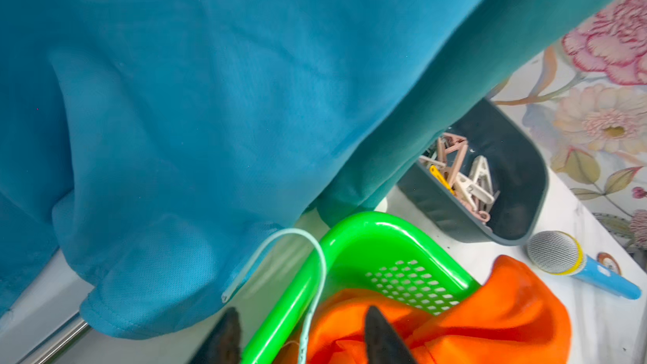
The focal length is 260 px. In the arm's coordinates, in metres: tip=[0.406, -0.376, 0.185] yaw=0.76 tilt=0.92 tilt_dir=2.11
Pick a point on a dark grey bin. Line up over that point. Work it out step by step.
Dark grey bin: pixel (498, 141)
Spot straight below the gripper: (271, 312)
Gap right in the picture: about 0.313 m
Gap up in the picture: about 0.190 m
Picture right, in the arm's axes = (cos(yaw), sin(yaw)) = (cos(0.76), sin(0.76)) = (0.725, 0.689)
Picture up, in the arm's axes = (-sin(yaw), cos(yaw)) = (-0.689, 0.725)
Move = gap right * picture right + gap up * picture up = 0.313 * (0.725, 0.689) + 0.190 * (-0.689, 0.725) = (0.096, 0.353) m
Goal = tip + move = (0.406, -0.376) + (0.096, 0.353) = (0.502, -0.023) m
Length of the move = sqrt(0.096^2 + 0.353^2) = 0.366 m
Lined up to begin with (within 0.02 m)? 0.366 >= 0.02, so no
